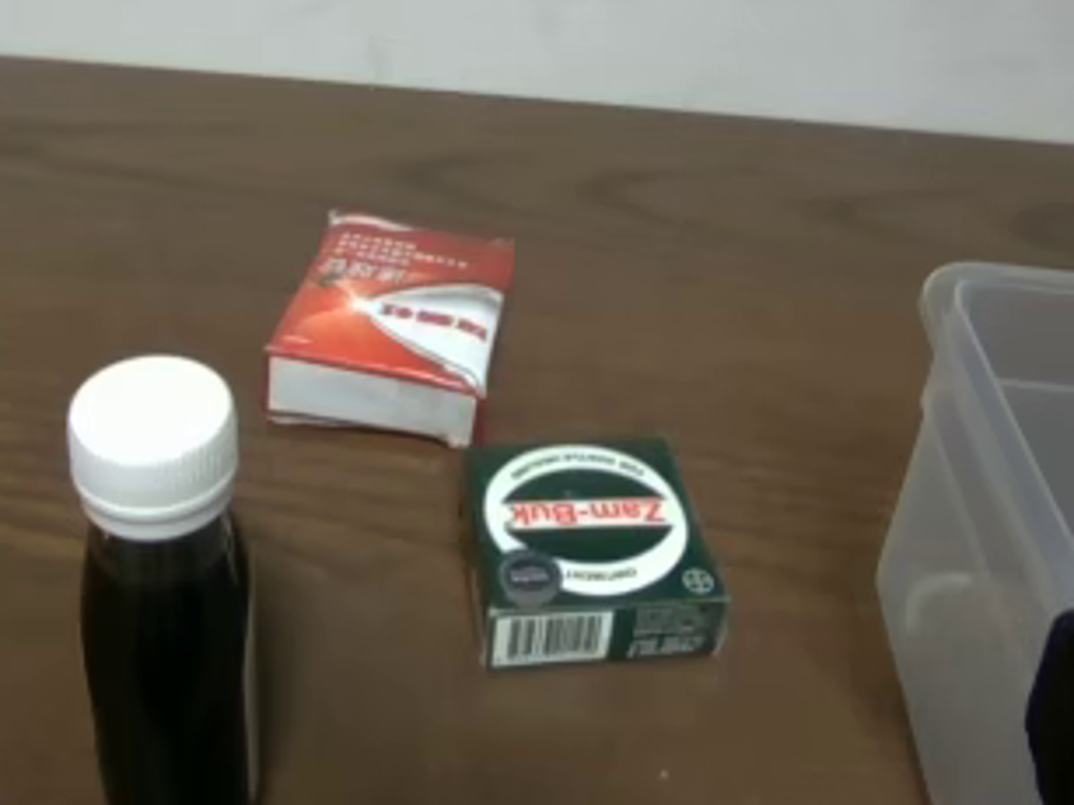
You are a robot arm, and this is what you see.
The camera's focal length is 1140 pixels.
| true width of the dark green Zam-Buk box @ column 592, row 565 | 6.1 cm |
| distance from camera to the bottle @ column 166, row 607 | 20.8 cm |
